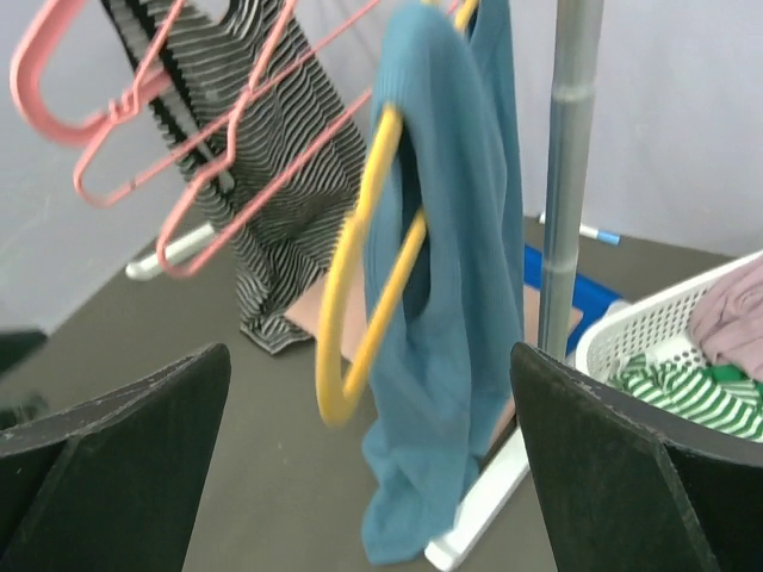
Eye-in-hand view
Query: Lateral offset direction of the fabric located at (441, 384) relative to the TCP: left or right?
Result: right
